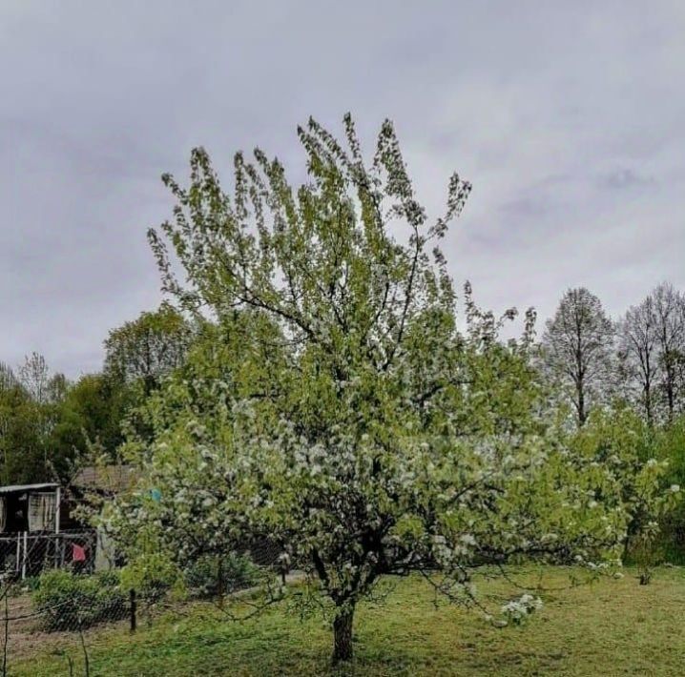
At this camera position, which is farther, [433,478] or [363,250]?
[363,250]

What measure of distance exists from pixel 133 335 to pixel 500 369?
22.9m

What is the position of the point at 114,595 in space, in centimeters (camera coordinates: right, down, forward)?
(-276, 310, 807)

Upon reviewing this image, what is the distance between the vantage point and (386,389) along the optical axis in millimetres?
4387

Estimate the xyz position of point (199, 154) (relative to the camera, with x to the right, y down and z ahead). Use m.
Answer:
(-1.13, -1.45, 5.28)

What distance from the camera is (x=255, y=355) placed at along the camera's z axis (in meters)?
4.97

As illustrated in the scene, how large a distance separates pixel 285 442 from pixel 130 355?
2262 centimetres

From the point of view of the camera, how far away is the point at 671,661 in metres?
5.53

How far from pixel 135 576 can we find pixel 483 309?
315 cm

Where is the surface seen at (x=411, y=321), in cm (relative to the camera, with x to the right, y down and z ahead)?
(53, -13, 517)

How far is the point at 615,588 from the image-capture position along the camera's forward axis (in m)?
9.47

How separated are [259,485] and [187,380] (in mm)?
1277

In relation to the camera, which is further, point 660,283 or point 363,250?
point 660,283

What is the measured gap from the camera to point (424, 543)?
4.15 meters

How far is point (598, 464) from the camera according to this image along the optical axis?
408 cm

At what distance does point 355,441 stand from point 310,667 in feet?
7.42

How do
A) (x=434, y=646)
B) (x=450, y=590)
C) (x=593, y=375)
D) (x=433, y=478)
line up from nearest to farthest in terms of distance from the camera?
(x=433, y=478)
(x=450, y=590)
(x=434, y=646)
(x=593, y=375)

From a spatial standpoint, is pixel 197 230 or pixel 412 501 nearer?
pixel 412 501

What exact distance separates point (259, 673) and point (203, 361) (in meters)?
2.51

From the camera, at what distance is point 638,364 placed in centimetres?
1947

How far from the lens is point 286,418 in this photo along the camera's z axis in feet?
15.0

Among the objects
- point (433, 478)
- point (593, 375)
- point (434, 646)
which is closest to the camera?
point (433, 478)

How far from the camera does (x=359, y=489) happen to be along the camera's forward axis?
422 cm
